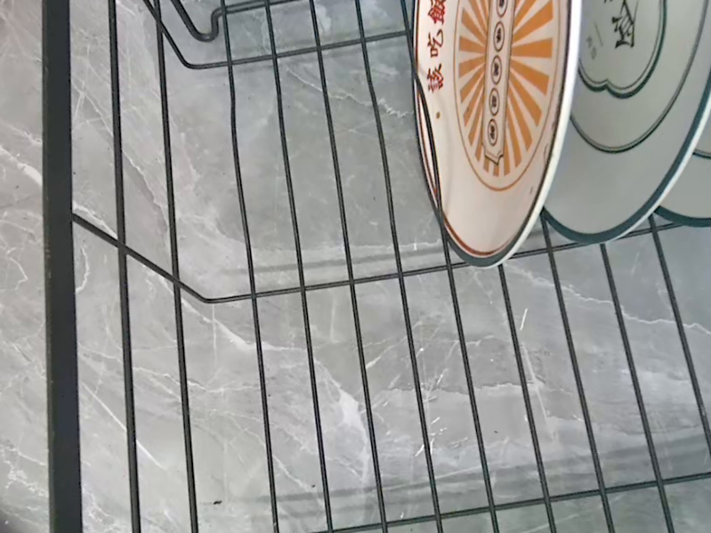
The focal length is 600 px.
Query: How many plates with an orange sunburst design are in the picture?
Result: There is one plate with an orange sunburst design.
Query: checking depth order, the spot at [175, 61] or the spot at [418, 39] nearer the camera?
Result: The spot at [418, 39].
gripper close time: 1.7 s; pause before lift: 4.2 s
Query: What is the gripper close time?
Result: The gripper close time is 1.7 s.
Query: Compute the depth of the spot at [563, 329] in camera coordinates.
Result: 0.321 meters.
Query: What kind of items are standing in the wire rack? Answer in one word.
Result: Plates
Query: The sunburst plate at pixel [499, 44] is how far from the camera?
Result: 0.254 meters.
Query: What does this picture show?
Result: It shows decorated plates standing in a black wire rack over a grey marbled surface.
